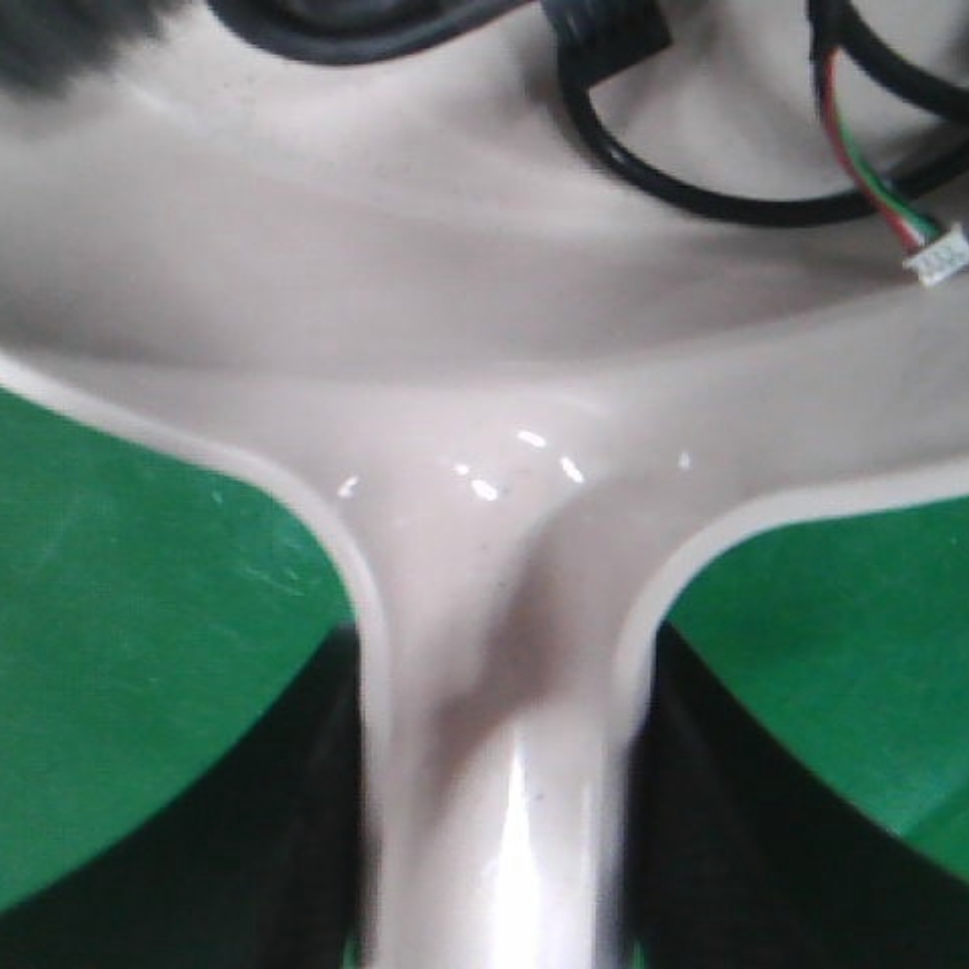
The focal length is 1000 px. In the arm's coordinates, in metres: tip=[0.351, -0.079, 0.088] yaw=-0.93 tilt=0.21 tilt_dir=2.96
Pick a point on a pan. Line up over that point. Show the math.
Pan: at (390, 265)
Spot straight below the gripper: (506, 687)
Offset right in the picture ≈ -0.023 m
Offset up in the picture ≈ 0.037 m
Picture right, in the arm's axes = (cos(yaw), sin(yaw)) = (cos(-0.93), sin(-0.93)) = (0.598, -0.802)
Picture up, in the arm's axes = (-sin(yaw), cos(yaw)) = (0.802, 0.598)
Move = offset right × picture right + offset up × picture up = -0.023 × (0.598, -0.802) + 0.037 × (0.802, 0.598) = (0.016, 0.041) m
Target = tip + move = (0.351, -0.079) + (0.016, 0.041) = (0.367, -0.038) m
Length of the move = √(0.016² + 0.041²) = 0.044 m
Already lined up (within 0.02 m)? 0.044 ≥ 0.02, so no
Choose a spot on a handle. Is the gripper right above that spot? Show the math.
Handle: at (503, 768)
Spot straight below the gripper: (506, 687)
Offset right in the picture ≈ 0.003 m
Offset up in the picture ≈ 0.012 m (measured in the arm's xy plane; from this camera angle, the point appears below the landing spot)
Picture right, in the arm's axes = (cos(yaw), sin(yaw)) = (cos(-0.93), sin(-0.93)) = (0.598, -0.802)
Picture up, in the arm's axes = (-sin(yaw), cos(yaw)) = (0.802, 0.598)
Move = offset right × picture right + offset up × picture up = 0.003 × (0.598, -0.802) + 0.012 × (0.802, 0.598) = (0.011, 0.005) m
Target = tip + move = (0.351, -0.079) + (0.011, 0.005) = (0.362, -0.074) m
Length of the move = √(0.011² + 0.005²) = 0.012 m
Lined up (within 0.02 m)? 0.012 < 0.02, so yes
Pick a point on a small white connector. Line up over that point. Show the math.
Small white connector: at (937, 255)
Spot straight below the gripper: (506, 687)
Offset right in the picture ≈ 0.045 m
Offset up in the picture ≈ 0.047 m
Picture right, in the arm's axes = (cos(yaw), sin(yaw)) = (cos(-0.93), sin(-0.93)) = (0.598, -0.802)
Picture up, in the arm's axes = (-sin(yaw), cos(yaw)) = (0.802, 0.598)
Move = offset right × picture right + offset up × picture up = 0.045 × (0.598, -0.802) + 0.047 × (0.802, 0.598) = (0.065, -0.008) m
Target = tip + move = (0.351, -0.079) + (0.065, -0.008) = (0.416, -0.087) m
Length of the move = √(0.065² + (-0.008)²) = 0.065 m
Already lined up (within 0.02 m)? 0.065 ≥ 0.02, so no
